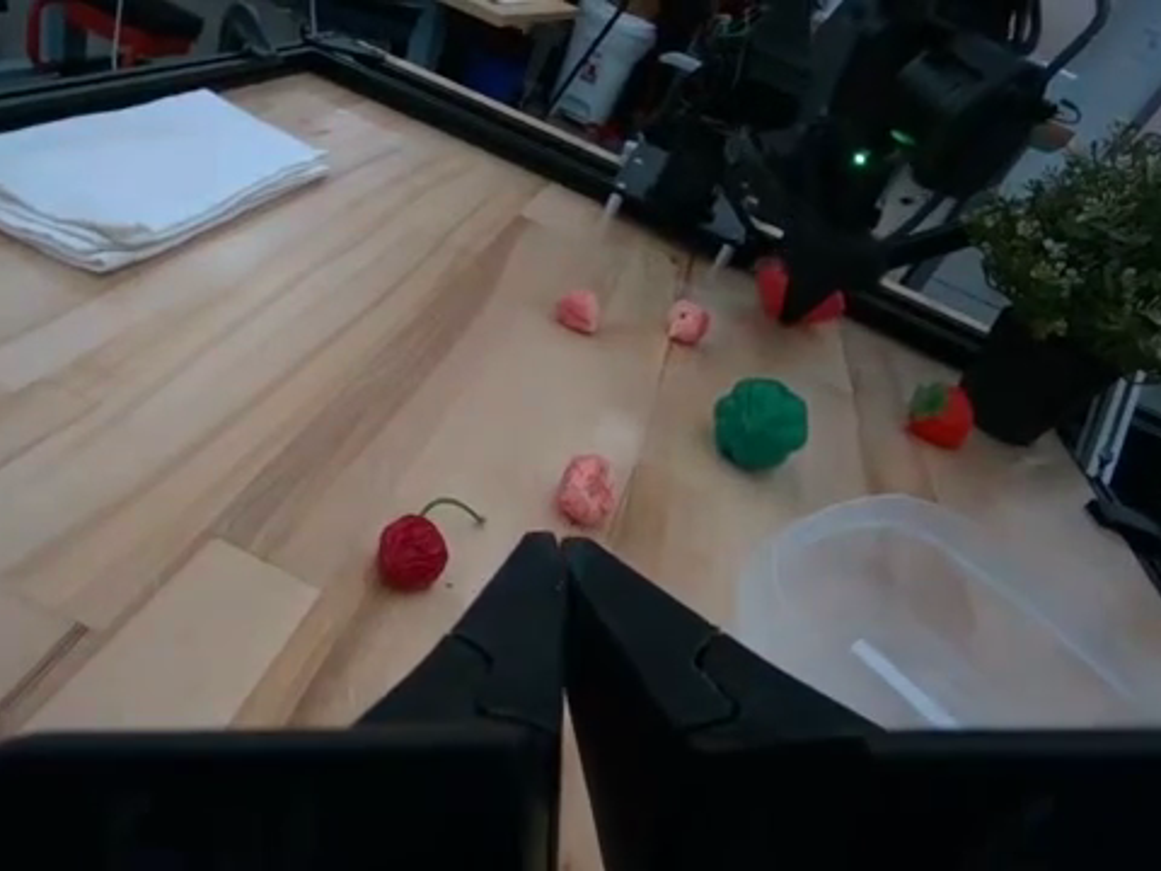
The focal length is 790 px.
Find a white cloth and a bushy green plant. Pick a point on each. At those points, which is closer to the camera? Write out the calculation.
White cloth: pixel (105, 185), depth ≈ 41.1 cm
Bushy green plant: pixel (1121, 245), depth ≈ 49.1 cm
Compare the depths: 41.1 < 49.1
Closer to the camera: white cloth
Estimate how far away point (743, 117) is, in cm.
63.7
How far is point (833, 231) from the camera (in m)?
0.51
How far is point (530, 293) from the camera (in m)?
0.52
